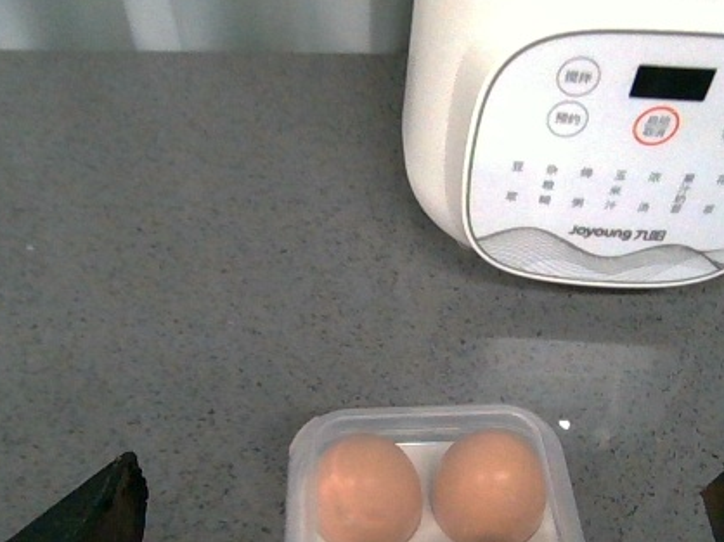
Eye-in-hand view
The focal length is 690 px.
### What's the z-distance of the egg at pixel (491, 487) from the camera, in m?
0.240 m

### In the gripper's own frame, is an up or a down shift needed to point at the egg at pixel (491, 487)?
down

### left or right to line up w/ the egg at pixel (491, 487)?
right

